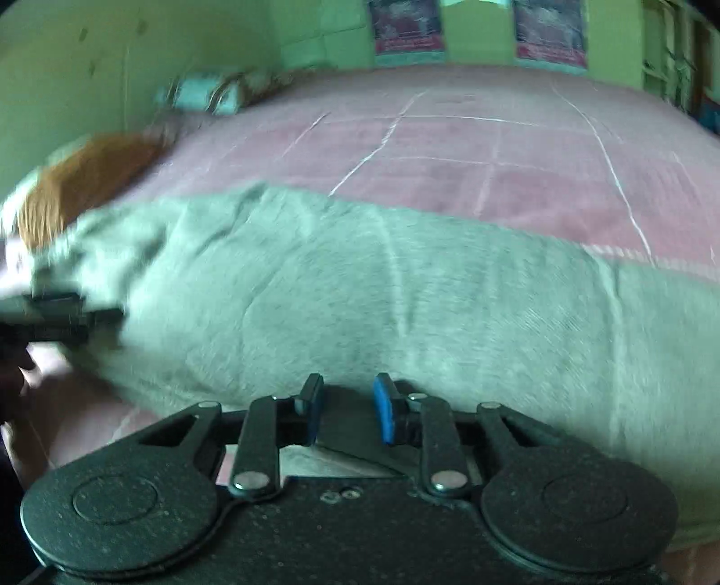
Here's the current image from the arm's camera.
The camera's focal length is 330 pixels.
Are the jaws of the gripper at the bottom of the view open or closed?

The jaws are open with a gap between the blue tips.

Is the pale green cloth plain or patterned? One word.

plain

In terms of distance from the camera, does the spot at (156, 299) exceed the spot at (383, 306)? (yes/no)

yes

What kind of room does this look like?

It looks like a bedroom with green walls.

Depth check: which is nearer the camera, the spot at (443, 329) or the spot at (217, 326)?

Out of the spot at (443, 329) and the spot at (217, 326), closest to the camera is the spot at (443, 329).

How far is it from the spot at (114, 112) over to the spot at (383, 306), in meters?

A string stretched from the spot at (114, 112) to the spot at (383, 306) would measure 1.434 m.

